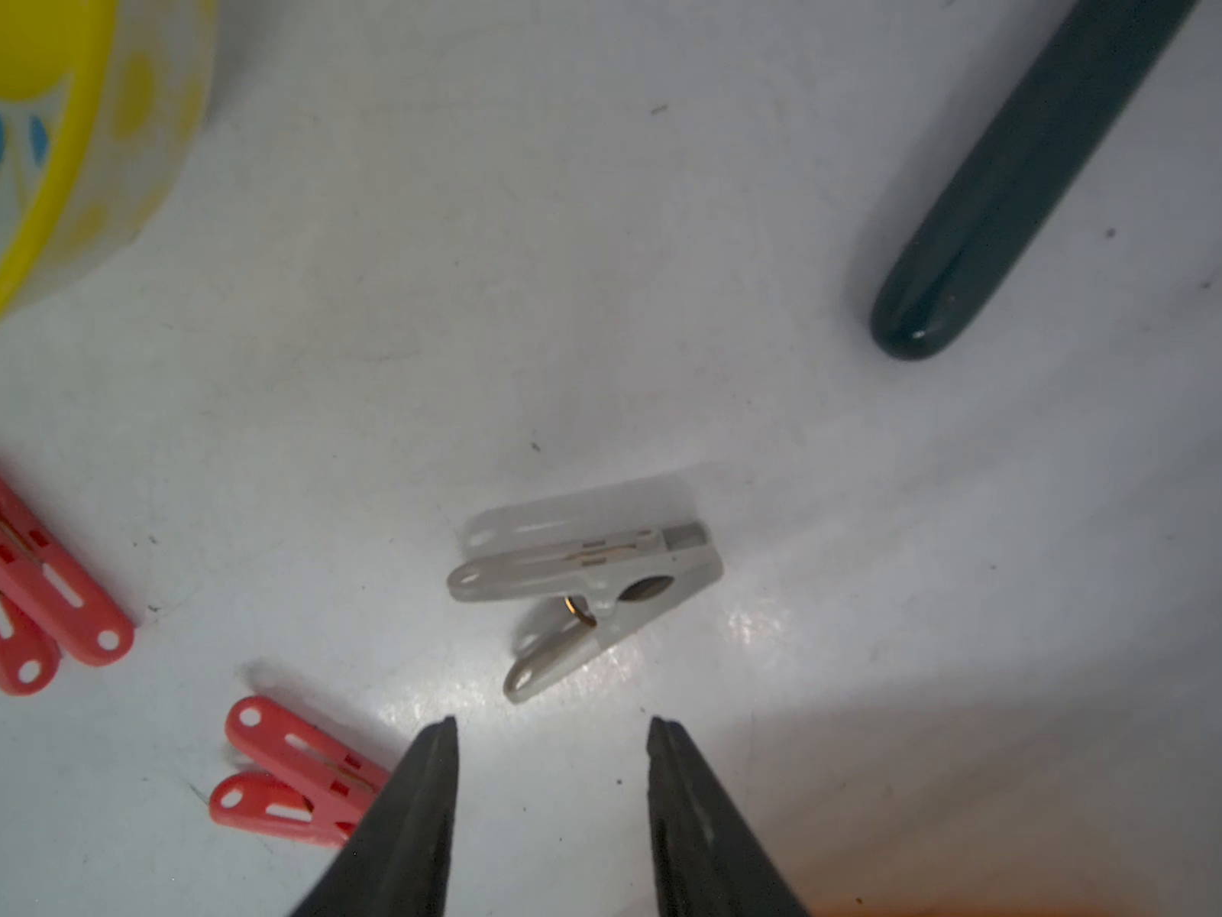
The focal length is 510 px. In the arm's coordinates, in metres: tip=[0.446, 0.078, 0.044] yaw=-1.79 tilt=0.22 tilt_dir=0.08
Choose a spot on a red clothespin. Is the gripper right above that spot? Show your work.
Red clothespin: at (308, 800)
Where the gripper would land: (565, 665)
Offset right in the picture: about -0.068 m
Offset up in the picture: about -0.044 m
Picture right, in the arm's axes = (cos(yaw), sin(yaw)) = (cos(-1.79), sin(-1.79)) = (-0.217, -0.976)
Picture up, in the arm's axes = (-sin(yaw), cos(yaw)) = (0.976, -0.217)
Move = offset right * picture right + offset up * picture up = -0.068 * (-0.217, -0.976) + (-0.044) * (0.976, -0.217) = (-0.028, 0.076) m
New position = tip + move = (0.446, 0.078) + (-0.028, 0.076) = (0.418, 0.154) m
Length of the move = sqrt((-0.028)^2 + 0.076^2) = 0.081 m
Lined up (within 0.02 m)? 0.081 >= 0.02, so no
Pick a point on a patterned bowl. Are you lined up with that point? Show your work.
Patterned bowl: at (18, 112)
Where the gripper would land: (565, 665)
Offset right in the picture: about -0.100 m
Offset up in the picture: about 0.106 m
Picture right, in the arm's axes = (cos(yaw), sin(yaw)) = (cos(-1.79), sin(-1.79)) = (-0.217, -0.976)
Picture up, in the arm's axes = (-sin(yaw), cos(yaw)) = (0.976, -0.217)
Move = offset right * picture right + offset up * picture up = -0.100 * (-0.217, -0.976) + 0.106 * (0.976, -0.217) = (0.125, 0.075) m
New position = tip + move = (0.446, 0.078) + (0.125, 0.075) = (0.571, 0.153) m
Length of the move = sqrt(0.125^2 + 0.075^2) = 0.146 m
Lined up (within 0.02 m)? 0.146 >= 0.02, so no
